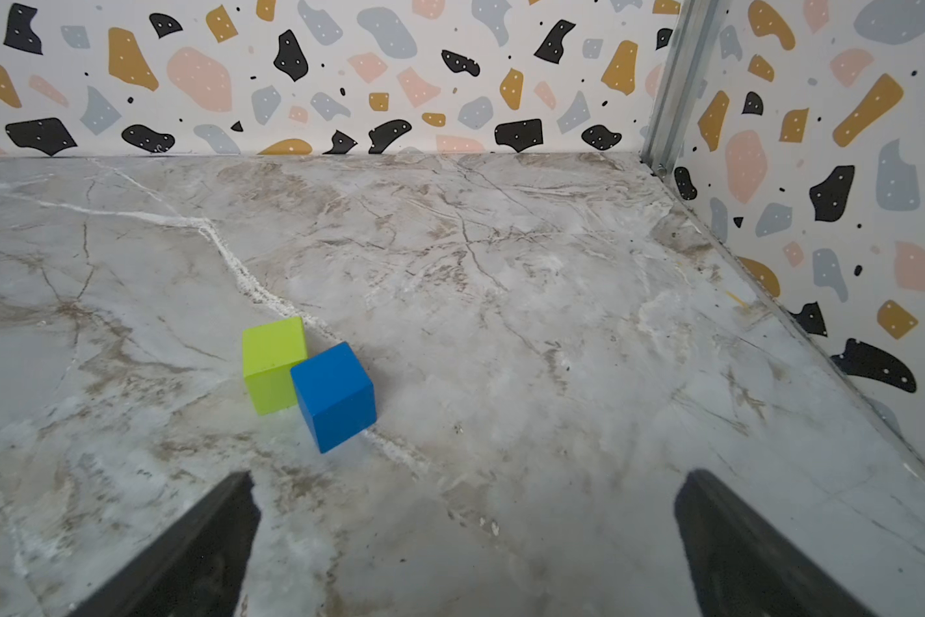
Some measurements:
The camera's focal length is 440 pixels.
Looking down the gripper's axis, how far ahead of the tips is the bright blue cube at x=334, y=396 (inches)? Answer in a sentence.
The remaining forward travel before the fingers are even with the bright blue cube at x=334, y=396 is 3.5 in.

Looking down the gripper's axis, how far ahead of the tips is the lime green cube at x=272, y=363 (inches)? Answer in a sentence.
The remaining forward travel before the fingers are even with the lime green cube at x=272, y=363 is 4.1 in.

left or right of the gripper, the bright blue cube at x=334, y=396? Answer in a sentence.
From the hand's current position, the bright blue cube at x=334, y=396 is to the left.

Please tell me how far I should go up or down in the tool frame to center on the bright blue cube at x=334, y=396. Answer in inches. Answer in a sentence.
The up/down offset of the bright blue cube at x=334, y=396 from the tool axis, in the gripper's frame, is 2.4 in down.

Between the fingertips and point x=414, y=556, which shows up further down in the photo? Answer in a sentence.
In the photo, point x=414, y=556 appears further down.

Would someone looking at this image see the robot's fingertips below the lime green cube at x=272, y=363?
Yes.

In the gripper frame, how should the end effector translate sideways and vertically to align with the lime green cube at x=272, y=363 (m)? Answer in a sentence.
In the gripper frame, pointing the fingers straight at the lime green cube at x=272, y=363 calls for a shift of 0.092 m left and 0.056 m down.

